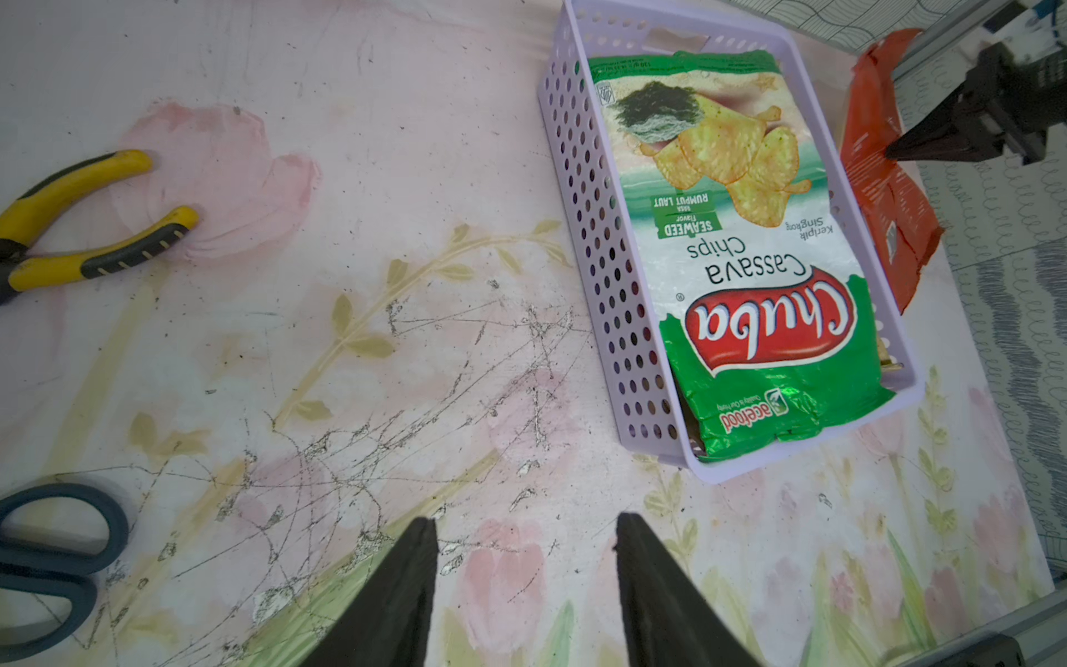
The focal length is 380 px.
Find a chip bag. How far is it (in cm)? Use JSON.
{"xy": [753, 276], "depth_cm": 26.4}
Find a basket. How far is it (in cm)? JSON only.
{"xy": [602, 26], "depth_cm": 31.2}
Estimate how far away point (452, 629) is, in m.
0.23
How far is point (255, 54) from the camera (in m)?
0.27
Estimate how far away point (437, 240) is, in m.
0.28
